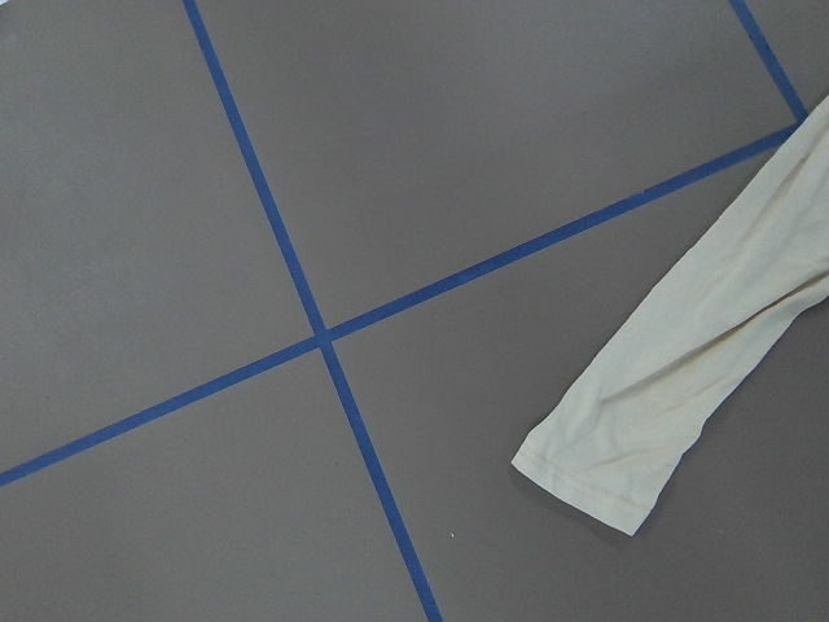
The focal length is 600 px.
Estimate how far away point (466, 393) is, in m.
0.451
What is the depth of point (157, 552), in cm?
45.9
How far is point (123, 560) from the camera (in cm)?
46.1
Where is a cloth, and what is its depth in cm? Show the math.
Location: (612, 443)
Edges: (664, 277), (762, 356)
Size in pixels = √((762 − 664)² + (356 − 277)²) = 126 px
Physical size ≈ 8.7 cm
Distance = focal length × physical size / size in pixels = 600 × 8.7 / 126 = 41.4 cm
